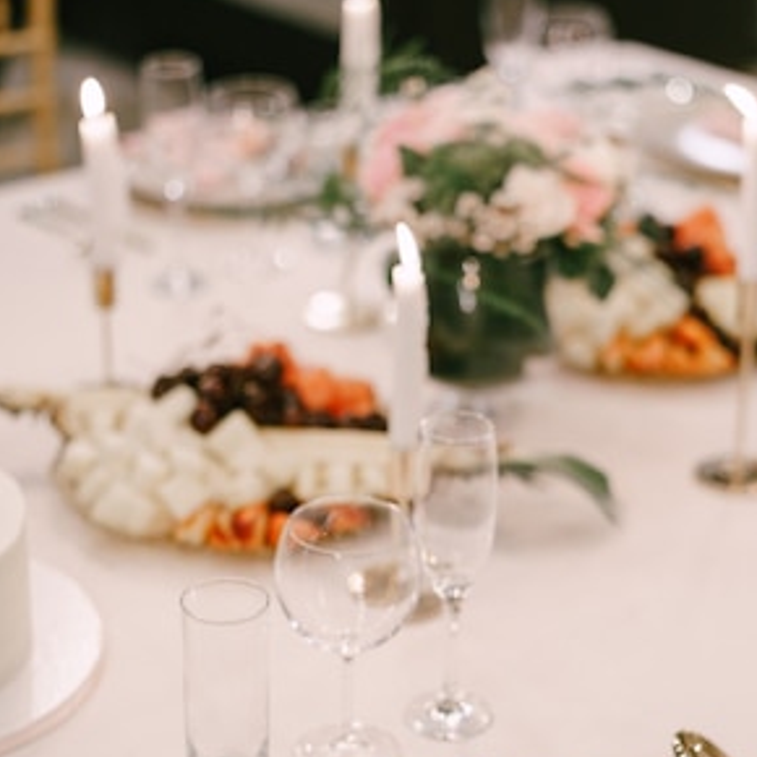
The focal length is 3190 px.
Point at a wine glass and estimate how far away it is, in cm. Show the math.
Pixel: (455, 549)
Edges: (447, 737), (458, 411)
Size in the image = √((458 − 447)² + (737 − 411)²) = 326 px
Physical size ≈ 21.6 cm
Distance from the camera = focal length × physical size / size in the image = 3190 × 21.6 / 326 = 211.4 cm
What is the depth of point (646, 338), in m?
2.702
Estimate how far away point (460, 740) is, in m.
2.142
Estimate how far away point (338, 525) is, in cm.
205.2
